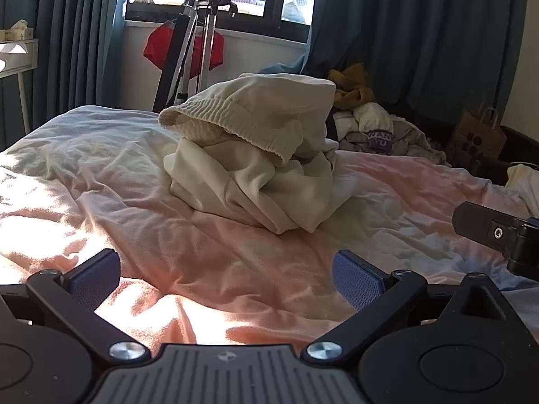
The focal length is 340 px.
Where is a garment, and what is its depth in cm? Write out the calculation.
Location: (252, 159)
Edge pixels: (244, 74), (256, 225)
Size in pixels = sqrt((256 - 244)^2 + (225 - 74)^2) = 151 px
True size: about 21.3 cm
Distance = focal length * true size / size in pixels = 340 * 21.3 / 151 = 48.0 cm
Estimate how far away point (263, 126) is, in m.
0.466
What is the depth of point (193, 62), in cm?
153.6
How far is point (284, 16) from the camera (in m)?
1.707
